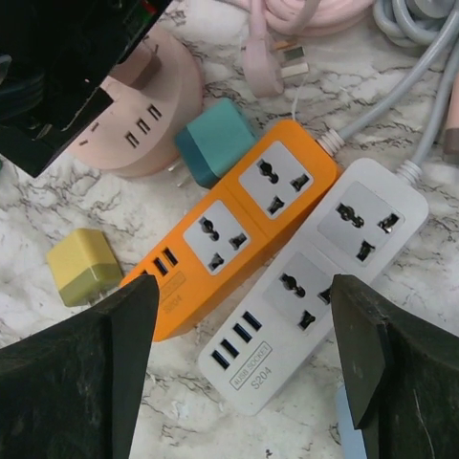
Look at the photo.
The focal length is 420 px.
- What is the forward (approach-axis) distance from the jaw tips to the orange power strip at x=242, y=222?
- approx. 7.8 cm
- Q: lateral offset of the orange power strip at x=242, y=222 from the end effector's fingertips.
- 0.5 cm left
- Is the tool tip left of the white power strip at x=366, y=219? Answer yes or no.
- yes
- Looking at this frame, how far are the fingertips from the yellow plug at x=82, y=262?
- approx. 18.3 cm
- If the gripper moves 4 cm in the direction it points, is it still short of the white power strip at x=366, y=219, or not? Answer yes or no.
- yes
